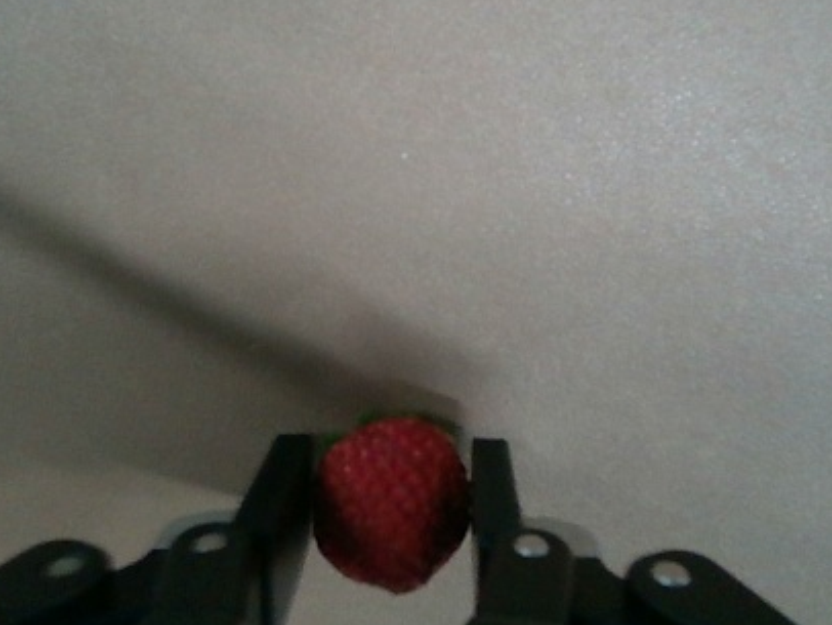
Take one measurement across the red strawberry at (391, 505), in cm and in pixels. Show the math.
Physical size ≈ 3.0 cm
Opposite edges: (391, 419), (391, 591)
Apparent size = 591 - 419 = 172 px
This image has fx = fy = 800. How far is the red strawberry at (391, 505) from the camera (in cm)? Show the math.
Distance from the camera = focal length · physical size / apparent size = 800 · 3.0 / 172 = 14.0 cm
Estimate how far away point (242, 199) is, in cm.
14.9
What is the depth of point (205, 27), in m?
0.142
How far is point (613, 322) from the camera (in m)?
0.161
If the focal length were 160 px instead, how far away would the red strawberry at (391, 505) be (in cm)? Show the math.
Distance from the camera = focal length · physical size / apparent size = 160 · 3.0 / 172 = 2.8 cm
